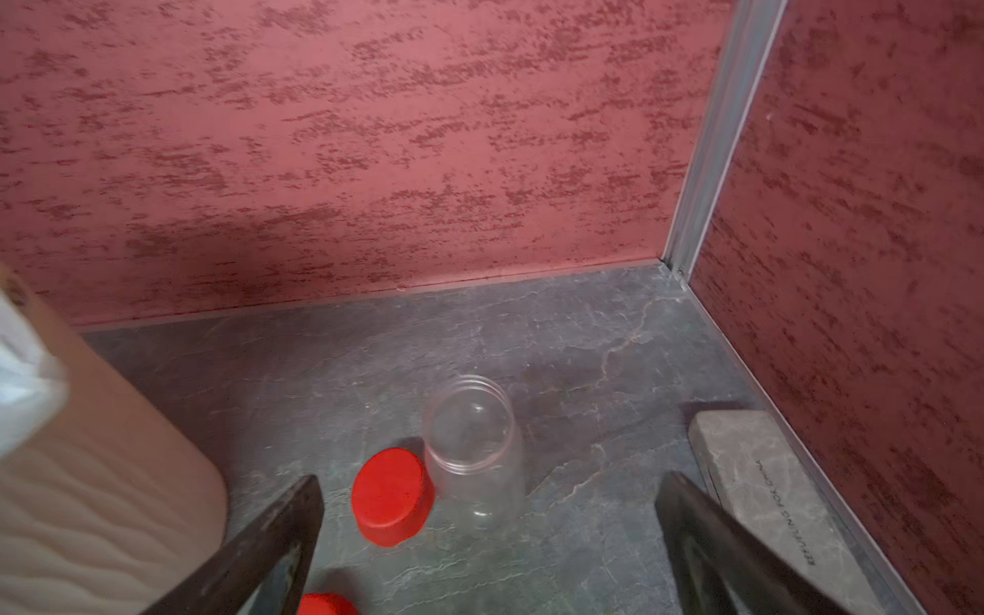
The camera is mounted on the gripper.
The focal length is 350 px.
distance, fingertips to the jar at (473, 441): 0.14 m
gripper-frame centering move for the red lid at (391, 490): left by 0.08 m, down by 0.18 m
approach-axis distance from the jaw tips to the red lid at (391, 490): 0.14 m
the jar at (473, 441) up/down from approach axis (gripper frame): down by 0.09 m
